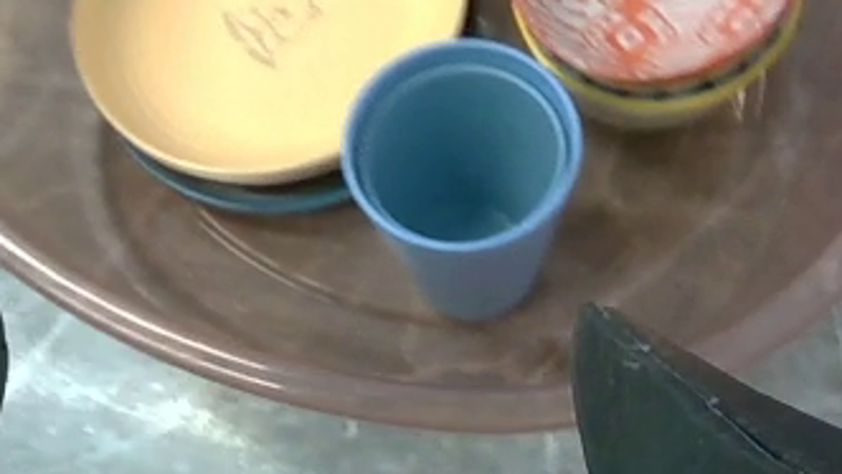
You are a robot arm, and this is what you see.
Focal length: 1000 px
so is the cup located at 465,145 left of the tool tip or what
no

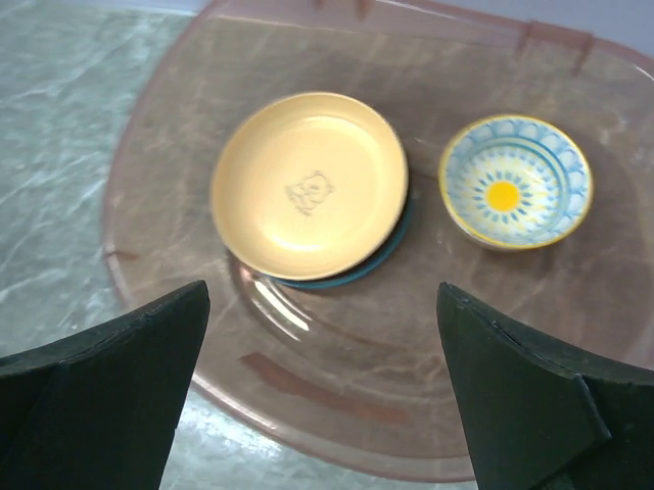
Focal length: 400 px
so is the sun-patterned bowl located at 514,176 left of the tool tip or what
no

